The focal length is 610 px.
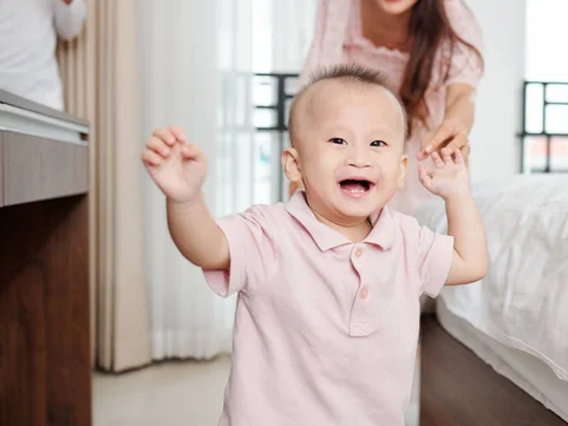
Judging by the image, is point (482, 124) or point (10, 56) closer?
point (10, 56)

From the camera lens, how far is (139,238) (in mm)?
2295

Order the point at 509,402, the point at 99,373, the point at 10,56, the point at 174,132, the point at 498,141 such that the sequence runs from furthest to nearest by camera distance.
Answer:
the point at 498,141 > the point at 99,373 > the point at 10,56 > the point at 509,402 > the point at 174,132

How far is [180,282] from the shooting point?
95.5 inches

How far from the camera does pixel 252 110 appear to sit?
7.93ft

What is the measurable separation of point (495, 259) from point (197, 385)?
138 centimetres

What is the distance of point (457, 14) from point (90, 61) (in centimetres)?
131

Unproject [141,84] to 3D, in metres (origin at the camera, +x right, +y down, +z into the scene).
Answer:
(-0.54, -0.49, 2.34)

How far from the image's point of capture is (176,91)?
2.37 m

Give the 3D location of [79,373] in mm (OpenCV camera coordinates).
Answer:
(-560, 441, 1705)

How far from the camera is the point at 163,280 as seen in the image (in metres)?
2.43

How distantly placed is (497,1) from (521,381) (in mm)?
2120

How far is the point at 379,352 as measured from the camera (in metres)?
0.78

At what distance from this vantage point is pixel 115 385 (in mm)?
2162

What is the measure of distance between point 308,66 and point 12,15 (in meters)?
0.95

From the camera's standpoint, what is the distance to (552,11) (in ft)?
9.58

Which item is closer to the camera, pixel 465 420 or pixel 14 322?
pixel 465 420

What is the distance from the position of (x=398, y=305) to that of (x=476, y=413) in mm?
505

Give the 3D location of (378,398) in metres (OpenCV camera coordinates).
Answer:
(0.12, 0.24, 0.78)

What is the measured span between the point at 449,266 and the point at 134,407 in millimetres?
1410

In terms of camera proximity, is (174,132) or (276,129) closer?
(174,132)

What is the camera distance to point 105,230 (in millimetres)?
2302

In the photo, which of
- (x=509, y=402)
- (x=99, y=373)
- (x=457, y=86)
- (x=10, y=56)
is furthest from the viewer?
(x=99, y=373)
